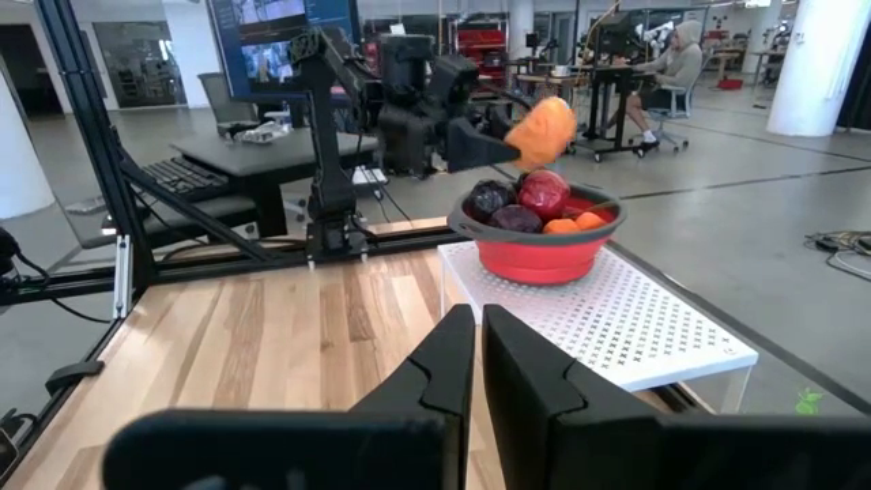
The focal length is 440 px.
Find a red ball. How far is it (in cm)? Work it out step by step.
Pixel: (542, 196)
Opposite edges: (525, 178), (564, 208)
Span in the image = √((564 − 525)² + (208 − 178)²) = 49 px
Physical span ≈ 5.8 cm
Depth = focal length × physical span / span in the image = 440 × 5.8 / 49 = 52.1 cm
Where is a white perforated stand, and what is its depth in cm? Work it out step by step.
Pixel: (609, 317)
Opposite edges: (440, 247), (749, 373)
Span in the image = √((749 − 440)² + (373 − 247)²) = 334 px
Physical span ≈ 37.5 cm
Depth = focal length × physical span / span in the image = 440 × 37.5 / 334 = 49.4 cm
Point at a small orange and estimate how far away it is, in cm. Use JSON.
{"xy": [588, 222], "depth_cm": 50.0}
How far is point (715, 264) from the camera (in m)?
2.584
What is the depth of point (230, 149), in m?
1.272
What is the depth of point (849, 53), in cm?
466.5
